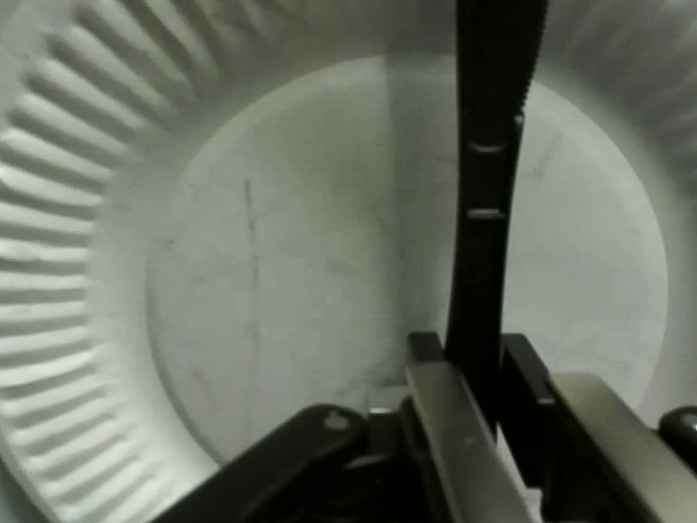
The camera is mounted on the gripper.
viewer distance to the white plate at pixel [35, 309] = 17.7 centimeters.
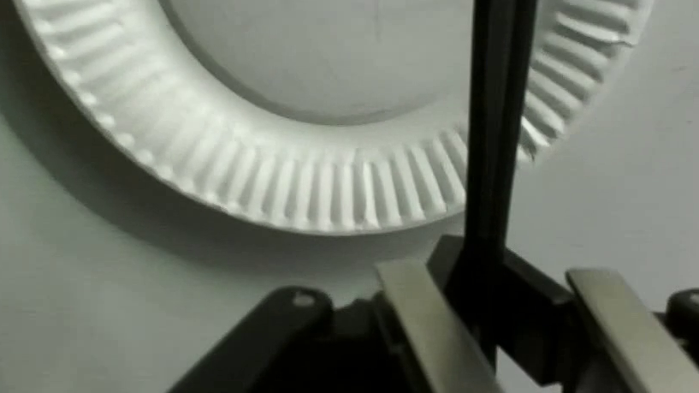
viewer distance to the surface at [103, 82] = 22.0 centimeters.
